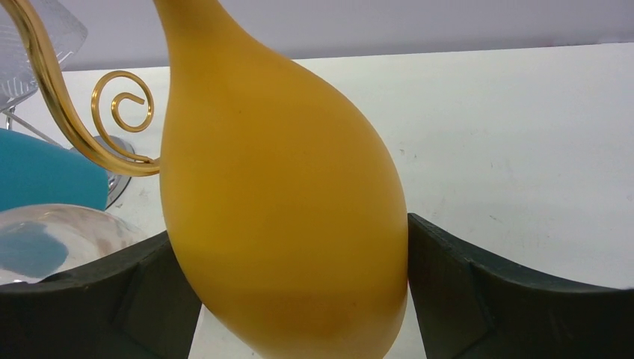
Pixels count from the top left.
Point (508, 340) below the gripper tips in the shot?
Yes.
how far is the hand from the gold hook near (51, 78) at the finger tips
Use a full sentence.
The Euclidean distance from the gripper fingertips to the gold hook near (51, 78) is 127 millimeters.
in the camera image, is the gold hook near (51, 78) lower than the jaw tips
No.
